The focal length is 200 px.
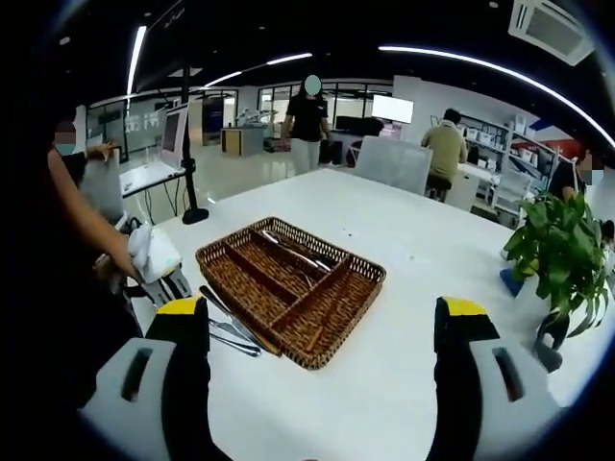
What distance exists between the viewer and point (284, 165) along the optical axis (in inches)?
172.75

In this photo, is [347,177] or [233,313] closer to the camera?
[233,313]

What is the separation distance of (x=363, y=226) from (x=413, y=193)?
578 millimetres

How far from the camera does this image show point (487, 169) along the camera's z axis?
3819 mm

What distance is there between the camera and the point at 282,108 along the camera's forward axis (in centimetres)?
613.6

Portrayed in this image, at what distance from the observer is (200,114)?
5113 millimetres

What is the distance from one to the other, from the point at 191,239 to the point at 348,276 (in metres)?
0.450

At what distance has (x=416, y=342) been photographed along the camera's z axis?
0.288 meters

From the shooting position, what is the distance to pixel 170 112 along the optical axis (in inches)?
25.01

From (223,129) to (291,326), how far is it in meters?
5.954

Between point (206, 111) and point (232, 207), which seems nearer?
point (232, 207)

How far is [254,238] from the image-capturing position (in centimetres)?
51.7

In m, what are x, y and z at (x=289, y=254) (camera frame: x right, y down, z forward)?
(-0.064, 0.091, 0.455)

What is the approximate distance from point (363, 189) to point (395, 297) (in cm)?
67.0

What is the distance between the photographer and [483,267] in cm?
47.1

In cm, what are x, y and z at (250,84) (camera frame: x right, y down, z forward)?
(-241.3, -461.5, 591.7)

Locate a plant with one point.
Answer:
(557, 259)

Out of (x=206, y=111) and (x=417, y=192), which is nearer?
(x=417, y=192)
